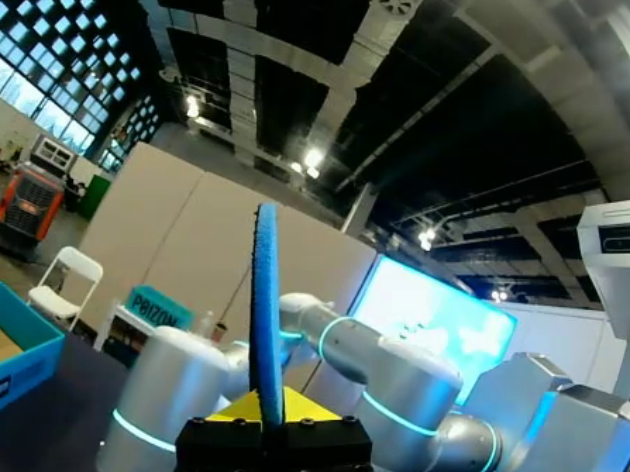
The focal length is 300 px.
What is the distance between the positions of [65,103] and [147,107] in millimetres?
2474

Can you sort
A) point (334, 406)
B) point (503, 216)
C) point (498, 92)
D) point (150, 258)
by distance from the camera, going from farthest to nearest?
point (503, 216) > point (498, 92) > point (150, 258) > point (334, 406)

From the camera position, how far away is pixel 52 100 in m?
4.327

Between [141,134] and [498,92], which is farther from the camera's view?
[141,134]

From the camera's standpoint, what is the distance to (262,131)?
23.187ft

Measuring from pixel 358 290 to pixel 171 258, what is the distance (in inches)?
59.08

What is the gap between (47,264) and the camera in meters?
2.611

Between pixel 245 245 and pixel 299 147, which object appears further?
pixel 299 147

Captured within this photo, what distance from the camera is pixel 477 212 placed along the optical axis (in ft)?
19.031

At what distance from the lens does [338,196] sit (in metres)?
7.561

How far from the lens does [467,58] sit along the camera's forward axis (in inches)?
130.18

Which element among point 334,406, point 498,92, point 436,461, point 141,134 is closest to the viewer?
point 436,461

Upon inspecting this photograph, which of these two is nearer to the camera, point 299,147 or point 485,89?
point 485,89

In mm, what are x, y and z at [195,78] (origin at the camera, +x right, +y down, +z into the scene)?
(-2727, -3952, 6109)

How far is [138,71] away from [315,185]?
5.914m

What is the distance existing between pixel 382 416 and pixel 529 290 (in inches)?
306.20

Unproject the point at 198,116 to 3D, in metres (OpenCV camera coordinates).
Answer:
(-2.993, -3.305, 7.098)

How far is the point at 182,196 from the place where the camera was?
2315mm

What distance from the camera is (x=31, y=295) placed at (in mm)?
1275

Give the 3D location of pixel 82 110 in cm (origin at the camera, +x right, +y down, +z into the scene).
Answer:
(-563.6, -347.0, 534.5)

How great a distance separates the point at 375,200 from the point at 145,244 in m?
5.622

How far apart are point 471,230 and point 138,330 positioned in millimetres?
6614

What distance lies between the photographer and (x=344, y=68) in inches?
168.21
